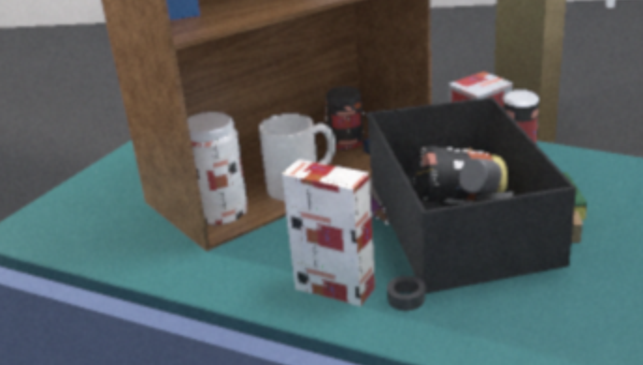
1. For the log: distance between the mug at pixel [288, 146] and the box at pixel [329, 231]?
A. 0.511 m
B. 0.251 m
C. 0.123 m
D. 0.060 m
B.
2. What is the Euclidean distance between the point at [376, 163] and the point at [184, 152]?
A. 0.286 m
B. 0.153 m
A.
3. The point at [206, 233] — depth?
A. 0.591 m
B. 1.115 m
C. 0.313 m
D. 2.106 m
B.
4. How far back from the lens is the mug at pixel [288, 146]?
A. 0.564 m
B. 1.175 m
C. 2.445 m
B.
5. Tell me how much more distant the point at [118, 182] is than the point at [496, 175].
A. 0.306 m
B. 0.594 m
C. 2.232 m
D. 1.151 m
A.
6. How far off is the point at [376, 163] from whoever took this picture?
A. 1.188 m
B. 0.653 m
A.
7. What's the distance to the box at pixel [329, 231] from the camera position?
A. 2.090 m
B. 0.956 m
B.
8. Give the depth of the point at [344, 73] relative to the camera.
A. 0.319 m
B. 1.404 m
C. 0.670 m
B.
